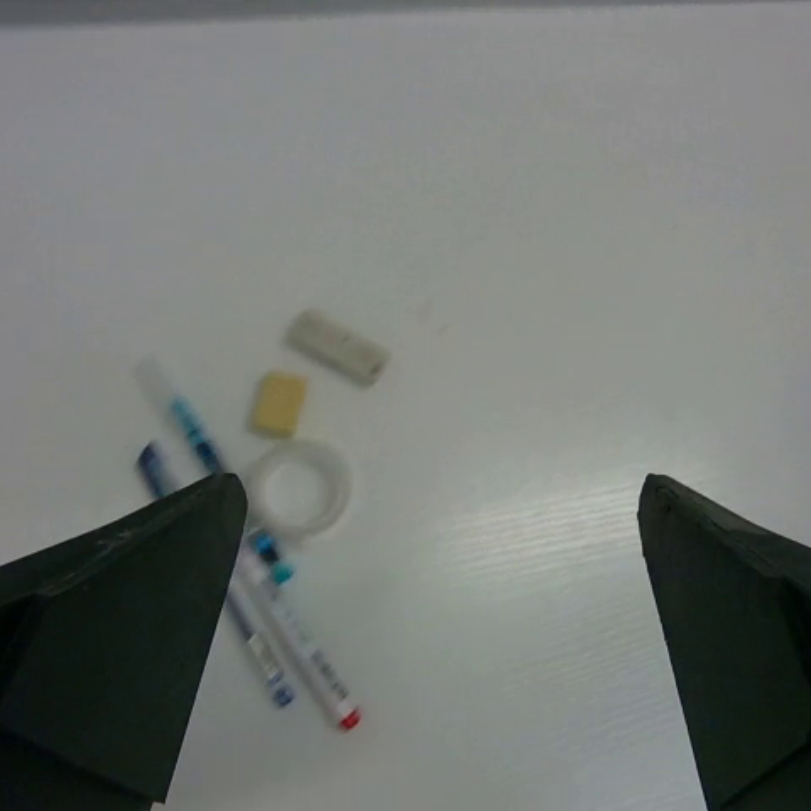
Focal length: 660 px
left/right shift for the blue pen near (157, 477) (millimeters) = 152 to the left
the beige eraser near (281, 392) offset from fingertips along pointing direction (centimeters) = 15
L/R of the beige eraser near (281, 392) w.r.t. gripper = left
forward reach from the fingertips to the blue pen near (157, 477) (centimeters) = 11
